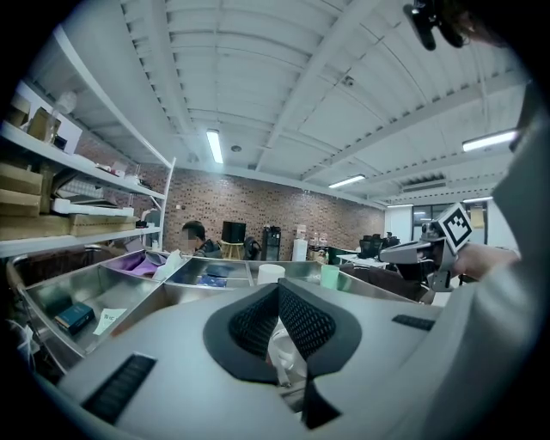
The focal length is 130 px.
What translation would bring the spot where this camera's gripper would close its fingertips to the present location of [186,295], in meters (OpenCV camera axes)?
(-0.204, 0.119, 0.114)

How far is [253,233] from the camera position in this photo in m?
3.52

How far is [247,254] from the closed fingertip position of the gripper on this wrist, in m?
1.06

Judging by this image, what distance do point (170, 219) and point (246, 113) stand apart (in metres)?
3.03

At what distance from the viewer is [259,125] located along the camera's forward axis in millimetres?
1990

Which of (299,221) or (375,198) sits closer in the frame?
(299,221)

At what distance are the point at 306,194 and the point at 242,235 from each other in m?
2.42

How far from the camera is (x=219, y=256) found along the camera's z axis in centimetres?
103.0

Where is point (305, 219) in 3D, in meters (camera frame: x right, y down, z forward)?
(0.929, 0.099, 4.084)

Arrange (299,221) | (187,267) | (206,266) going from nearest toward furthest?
(187,267) < (206,266) < (299,221)

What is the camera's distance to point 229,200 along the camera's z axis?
3336 mm

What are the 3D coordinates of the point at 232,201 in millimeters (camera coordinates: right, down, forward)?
(-1187, -404, 3366)

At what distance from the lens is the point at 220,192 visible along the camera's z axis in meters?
3.27

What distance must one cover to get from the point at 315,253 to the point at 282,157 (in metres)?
2.92

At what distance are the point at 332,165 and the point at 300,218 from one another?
184.5 centimetres

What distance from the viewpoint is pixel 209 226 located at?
3144 mm

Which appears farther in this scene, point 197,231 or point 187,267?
point 197,231

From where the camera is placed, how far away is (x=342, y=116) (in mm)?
1540

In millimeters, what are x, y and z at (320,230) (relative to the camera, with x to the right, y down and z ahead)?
(1520, 489, 4277)

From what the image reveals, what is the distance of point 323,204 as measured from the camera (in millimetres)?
4369

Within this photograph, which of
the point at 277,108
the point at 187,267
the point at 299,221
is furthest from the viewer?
the point at 299,221

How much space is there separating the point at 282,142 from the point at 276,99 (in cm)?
103.5

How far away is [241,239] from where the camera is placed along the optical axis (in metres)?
3.04

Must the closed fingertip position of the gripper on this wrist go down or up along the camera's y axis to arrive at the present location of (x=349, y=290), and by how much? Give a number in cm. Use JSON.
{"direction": "down", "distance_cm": 19.5}

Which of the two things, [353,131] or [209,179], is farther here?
[209,179]

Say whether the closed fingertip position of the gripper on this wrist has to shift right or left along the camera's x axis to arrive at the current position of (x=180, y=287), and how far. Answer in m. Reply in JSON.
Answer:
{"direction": "left", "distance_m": 0.216}

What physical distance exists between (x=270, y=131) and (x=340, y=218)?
3.93 m
